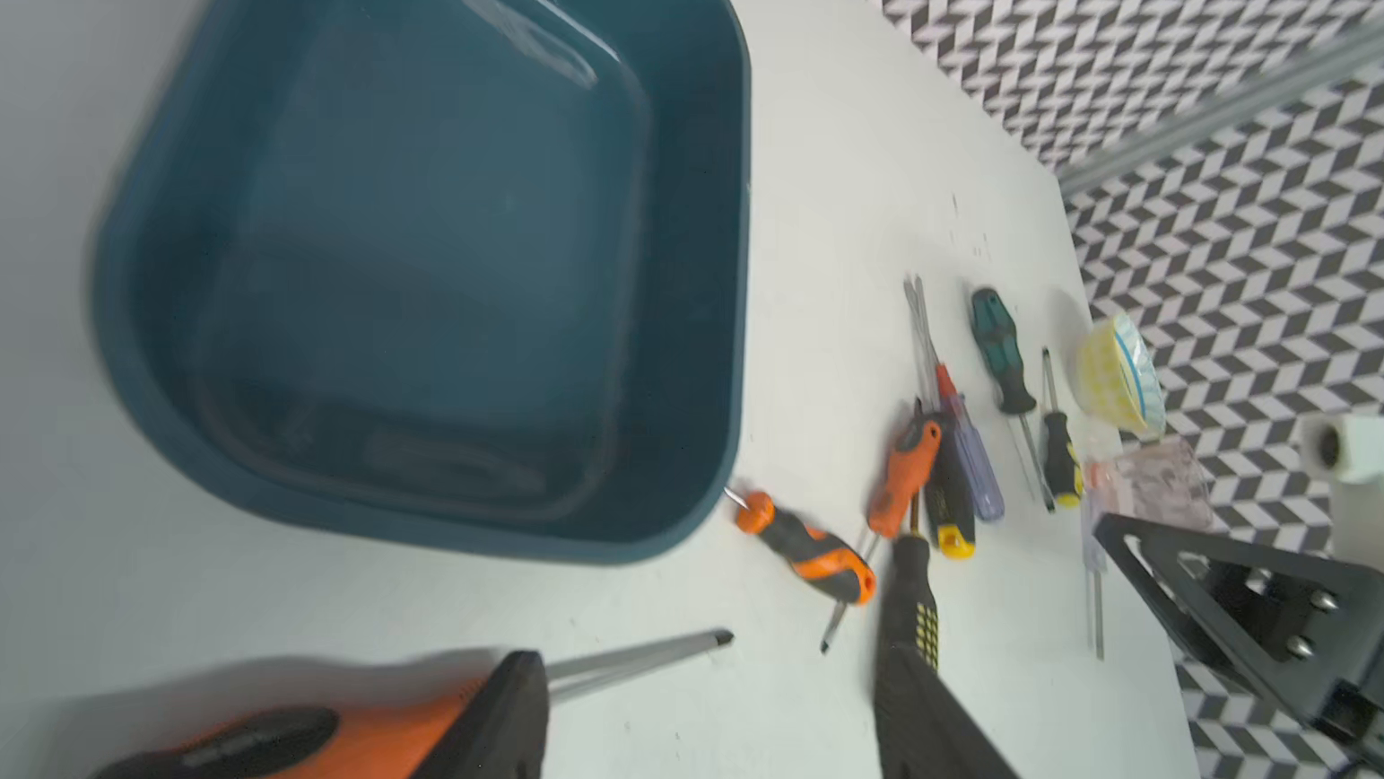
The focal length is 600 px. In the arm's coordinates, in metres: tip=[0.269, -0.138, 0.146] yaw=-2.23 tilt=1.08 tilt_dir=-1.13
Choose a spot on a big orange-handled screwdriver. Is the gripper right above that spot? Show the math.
Big orange-handled screwdriver: at (291, 753)
Where the gripper would land: (401, 636)
Gap right in the image ≈ -0.027 m
Gap up in the image ≈ -0.024 m
Image right, in the arm's axes = (cos(yaw), sin(yaw)) = (cos(-2.23), sin(-2.23)) = (-0.612, -0.790)
Image up, in the arm's axes = (-sin(yaw), cos(yaw)) = (0.790, -0.612)
Move = gap right × image right + gap up × image up = -0.027 × (-0.612, -0.790) + (-0.024) × (0.790, -0.612) = (-0.002, 0.036) m
New position = tip + move = (0.269, -0.138) + (-0.002, 0.036) = (0.267, -0.102) m
Distance to move = √((-0.002)² + 0.036²) = 0.036 m
Lined up (within 0.02 m)? 0.036 ≥ 0.02, so no
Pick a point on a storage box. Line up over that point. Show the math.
Storage box: at (740, 213)
Where the gripper would land: (401, 636)
Gap right in the image ≈ 0.081 m
Gap up in the image ≈ 0.141 m
Image right, in the arm's axes = (cos(yaw), sin(yaw)) = (cos(-2.23), sin(-2.23)) = (-0.612, -0.790)
Image up, in the arm's axes = (-sin(yaw), cos(yaw)) = (0.790, -0.612)
Move = gap right × image right + gap up × image up = 0.081 × (-0.612, -0.790) + 0.141 × (0.790, -0.612) = (0.062, -0.150) m
New position = tip + move = (0.269, -0.138) + (0.062, -0.150) = (0.331, -0.288) m
Distance to move = √(0.062² + (-0.150)²) = 0.162 m
Lined up to begin with (within 0.02 m)? 0.162 ≥ 0.02, so no
